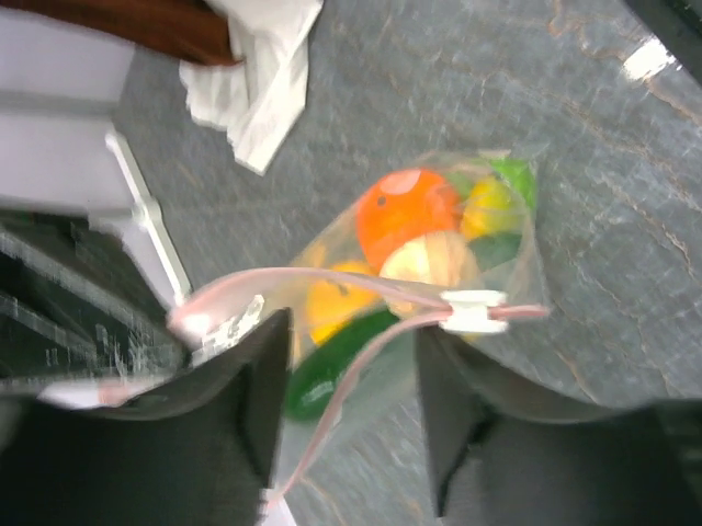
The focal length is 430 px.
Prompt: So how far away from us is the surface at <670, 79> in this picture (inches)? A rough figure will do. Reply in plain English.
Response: The estimated depth of the surface at <670, 79> from the camera is 11in.

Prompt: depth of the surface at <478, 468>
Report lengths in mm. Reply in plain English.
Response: The surface at <478, 468> appears at a camera distance of 72mm.

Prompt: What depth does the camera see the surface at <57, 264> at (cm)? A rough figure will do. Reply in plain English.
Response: Along the camera's viewing axis, the surface at <57, 264> is 15cm out.

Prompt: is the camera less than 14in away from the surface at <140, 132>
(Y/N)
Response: N

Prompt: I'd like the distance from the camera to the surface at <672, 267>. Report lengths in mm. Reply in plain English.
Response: The surface at <672, 267> has a depth from the camera of 298mm.

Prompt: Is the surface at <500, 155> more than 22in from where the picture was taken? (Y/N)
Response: N

